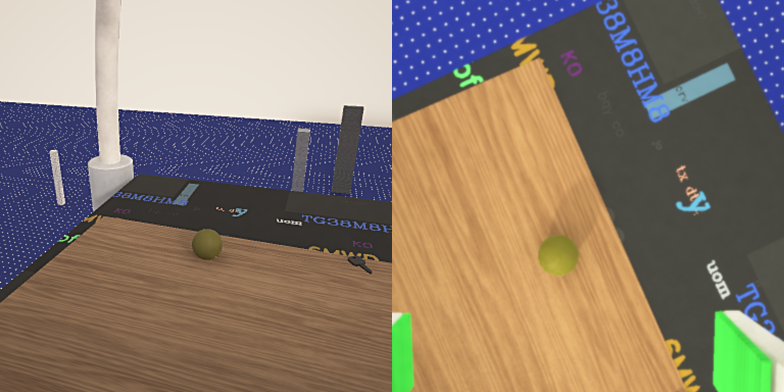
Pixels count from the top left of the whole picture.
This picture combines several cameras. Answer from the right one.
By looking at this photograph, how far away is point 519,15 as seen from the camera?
1.351m

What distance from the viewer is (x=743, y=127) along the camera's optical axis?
468 mm

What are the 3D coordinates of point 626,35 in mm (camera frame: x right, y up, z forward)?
(40, 165, 463)

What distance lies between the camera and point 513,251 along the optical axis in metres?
0.450

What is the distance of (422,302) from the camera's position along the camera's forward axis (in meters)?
0.444

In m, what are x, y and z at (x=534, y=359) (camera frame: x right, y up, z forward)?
(-0.054, -0.165, 0.449)

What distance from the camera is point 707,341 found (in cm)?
46.0

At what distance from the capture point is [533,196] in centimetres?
45.3

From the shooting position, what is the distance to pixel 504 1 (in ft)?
4.428

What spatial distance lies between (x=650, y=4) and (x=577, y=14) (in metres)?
0.076

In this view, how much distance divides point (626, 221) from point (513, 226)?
0.379ft

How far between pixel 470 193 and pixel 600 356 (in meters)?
0.210

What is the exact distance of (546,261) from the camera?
41.6 centimetres

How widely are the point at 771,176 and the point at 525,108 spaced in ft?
0.855

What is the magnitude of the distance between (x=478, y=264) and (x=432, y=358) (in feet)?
0.345

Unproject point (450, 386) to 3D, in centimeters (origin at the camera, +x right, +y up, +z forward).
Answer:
(-13.9, -19.2, 44.3)

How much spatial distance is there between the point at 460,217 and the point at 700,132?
0.261m

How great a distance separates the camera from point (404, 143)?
0.446 m
